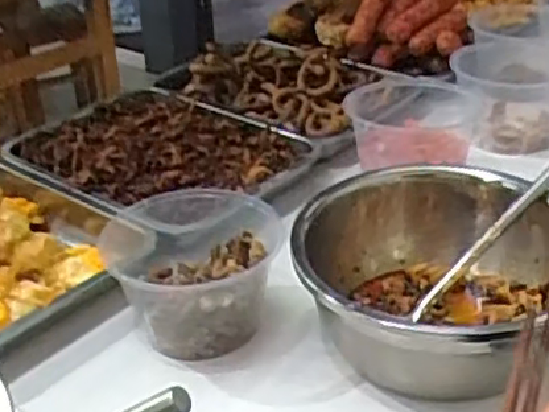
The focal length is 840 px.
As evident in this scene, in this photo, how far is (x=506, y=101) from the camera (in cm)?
118.1

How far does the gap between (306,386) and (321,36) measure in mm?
789

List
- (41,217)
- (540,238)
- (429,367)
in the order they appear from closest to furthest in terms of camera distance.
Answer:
(429,367) → (540,238) → (41,217)

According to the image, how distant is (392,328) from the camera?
655 mm

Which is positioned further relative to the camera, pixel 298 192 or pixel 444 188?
pixel 298 192

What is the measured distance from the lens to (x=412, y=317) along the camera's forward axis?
0.799 metres

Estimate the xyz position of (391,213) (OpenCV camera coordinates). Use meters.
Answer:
(0.122, 0.008, 0.875)

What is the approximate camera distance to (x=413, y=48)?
1339 millimetres

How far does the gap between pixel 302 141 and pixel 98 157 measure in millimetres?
252

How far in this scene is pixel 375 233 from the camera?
87.7cm

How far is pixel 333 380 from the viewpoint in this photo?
755mm

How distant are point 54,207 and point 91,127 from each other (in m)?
0.145

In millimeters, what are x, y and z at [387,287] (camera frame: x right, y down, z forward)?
(116, 84, 860)

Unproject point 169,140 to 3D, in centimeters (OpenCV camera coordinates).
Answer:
(-12.8, -8.0, 104.1)

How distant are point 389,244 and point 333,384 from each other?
0.187 m

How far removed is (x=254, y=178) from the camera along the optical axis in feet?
3.335

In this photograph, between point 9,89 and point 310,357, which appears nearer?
point 310,357

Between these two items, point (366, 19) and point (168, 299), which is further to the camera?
point (366, 19)

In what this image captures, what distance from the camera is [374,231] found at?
0.875 metres

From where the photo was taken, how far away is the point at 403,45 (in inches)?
52.70

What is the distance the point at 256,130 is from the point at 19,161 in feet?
0.991

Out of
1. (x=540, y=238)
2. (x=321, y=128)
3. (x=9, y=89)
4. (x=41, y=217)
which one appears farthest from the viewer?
(x=9, y=89)

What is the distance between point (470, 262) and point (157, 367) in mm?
315
